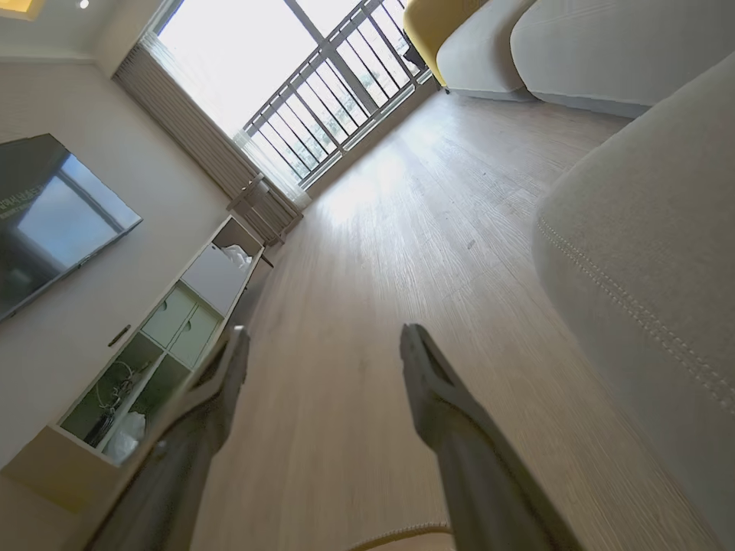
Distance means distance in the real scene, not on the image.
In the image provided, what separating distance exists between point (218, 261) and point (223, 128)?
168.3 centimetres

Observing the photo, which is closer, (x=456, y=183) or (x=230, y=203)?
(x=456, y=183)

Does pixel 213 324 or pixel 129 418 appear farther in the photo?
pixel 213 324

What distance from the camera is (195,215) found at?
2939 mm

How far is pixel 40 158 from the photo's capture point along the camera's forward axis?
1947 millimetres

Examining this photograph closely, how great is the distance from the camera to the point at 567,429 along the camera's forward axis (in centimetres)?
62.0

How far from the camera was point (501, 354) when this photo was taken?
0.814 metres

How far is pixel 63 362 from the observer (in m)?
1.477

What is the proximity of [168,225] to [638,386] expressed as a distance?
9.365 ft

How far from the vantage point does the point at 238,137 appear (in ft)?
11.071

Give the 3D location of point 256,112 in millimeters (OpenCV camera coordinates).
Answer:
(-1047, -1553, 3490)

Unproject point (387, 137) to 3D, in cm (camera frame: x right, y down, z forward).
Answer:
(16.5, -120.2, 334.3)

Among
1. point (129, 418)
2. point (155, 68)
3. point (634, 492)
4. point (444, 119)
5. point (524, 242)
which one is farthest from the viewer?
point (155, 68)

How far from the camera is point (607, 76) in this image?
3.148 feet

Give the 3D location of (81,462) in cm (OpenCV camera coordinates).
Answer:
(-89.3, 59.0, 107.4)

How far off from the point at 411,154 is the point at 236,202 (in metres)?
1.597

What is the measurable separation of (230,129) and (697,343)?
3.687 metres

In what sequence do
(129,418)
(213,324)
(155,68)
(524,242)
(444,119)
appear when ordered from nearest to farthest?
1. (524,242)
2. (129,418)
3. (213,324)
4. (444,119)
5. (155,68)

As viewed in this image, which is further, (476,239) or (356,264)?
(356,264)

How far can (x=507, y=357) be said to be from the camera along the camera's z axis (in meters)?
0.801

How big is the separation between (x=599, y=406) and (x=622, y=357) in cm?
38.1

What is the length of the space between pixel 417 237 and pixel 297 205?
223.1cm

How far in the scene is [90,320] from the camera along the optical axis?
5.536 feet
